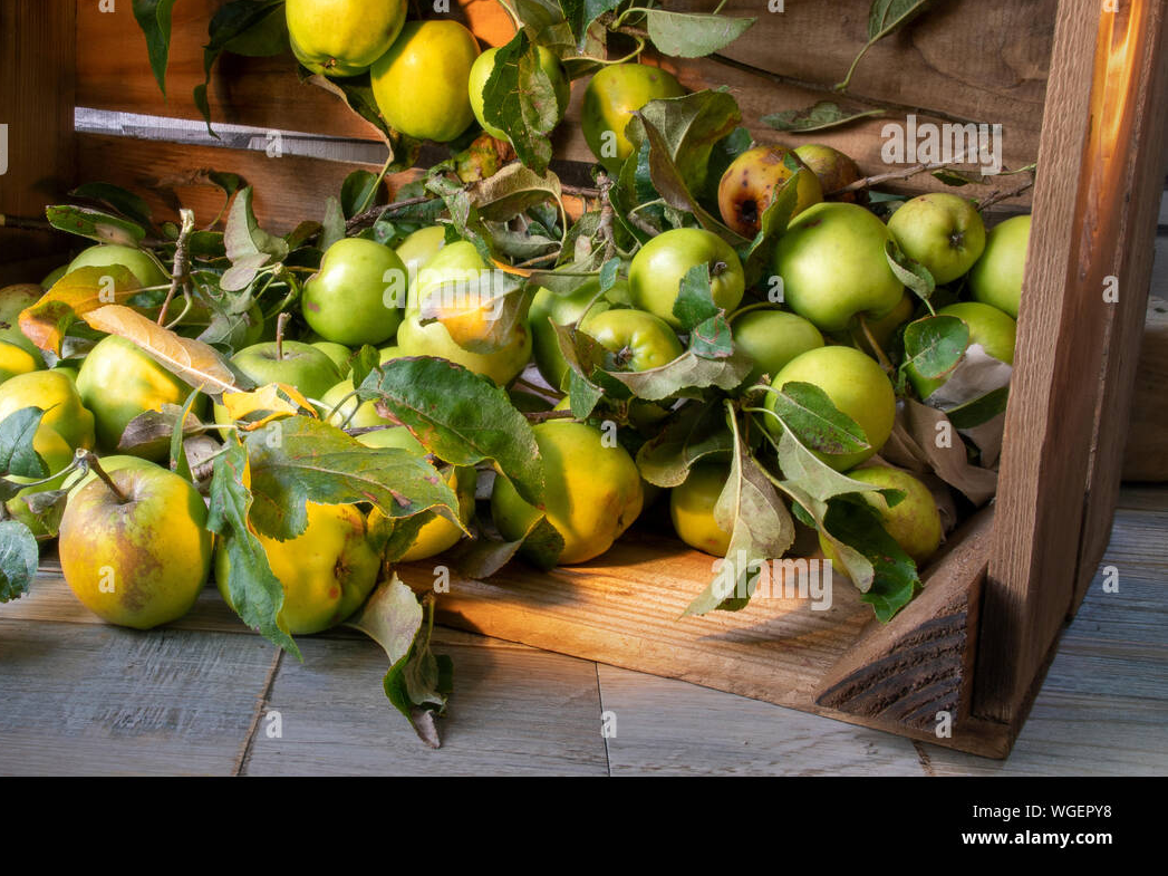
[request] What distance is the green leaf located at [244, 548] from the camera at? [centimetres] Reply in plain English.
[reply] In camera coordinates, the green leaf located at [244, 548] has a depth of 69.3cm.
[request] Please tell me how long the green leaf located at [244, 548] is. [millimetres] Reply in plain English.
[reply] End to end, the green leaf located at [244, 548] spans about 89mm.
